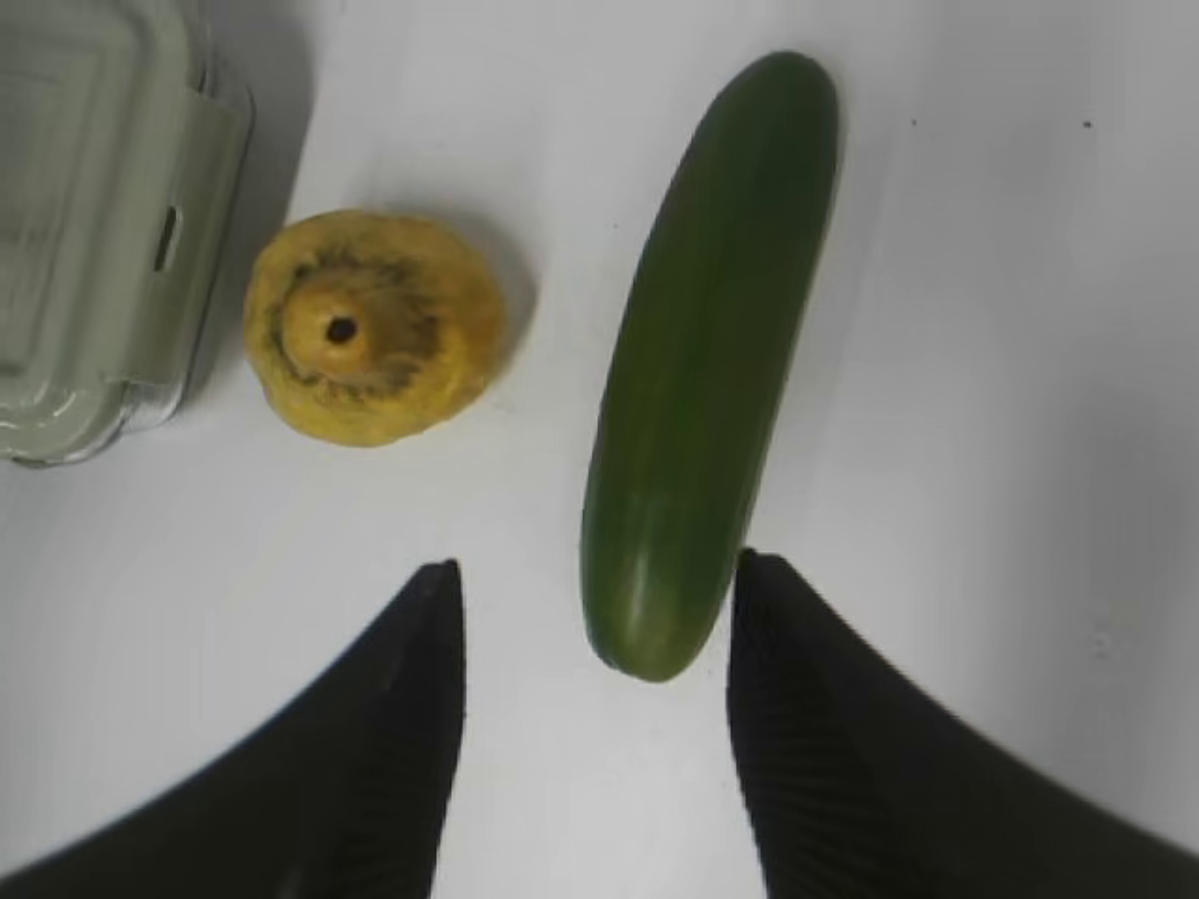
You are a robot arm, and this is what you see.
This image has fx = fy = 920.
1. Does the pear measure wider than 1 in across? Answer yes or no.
yes
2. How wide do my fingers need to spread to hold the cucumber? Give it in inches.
1.9 in
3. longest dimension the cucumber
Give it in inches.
7.1 in
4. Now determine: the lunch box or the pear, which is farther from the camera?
the lunch box
